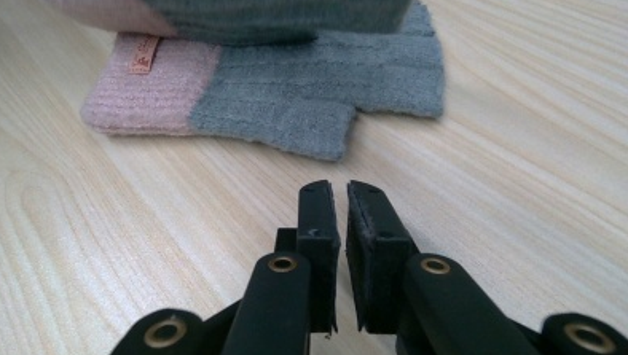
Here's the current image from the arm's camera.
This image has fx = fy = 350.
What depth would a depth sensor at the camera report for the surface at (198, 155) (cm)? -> 15.0 cm
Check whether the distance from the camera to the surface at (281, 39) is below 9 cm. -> No
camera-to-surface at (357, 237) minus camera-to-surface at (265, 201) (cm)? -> -5.5 cm
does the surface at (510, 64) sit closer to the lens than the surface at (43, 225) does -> No
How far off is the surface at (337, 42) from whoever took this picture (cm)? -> 16.7 cm
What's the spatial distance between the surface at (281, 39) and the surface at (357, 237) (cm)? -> 11.5 cm
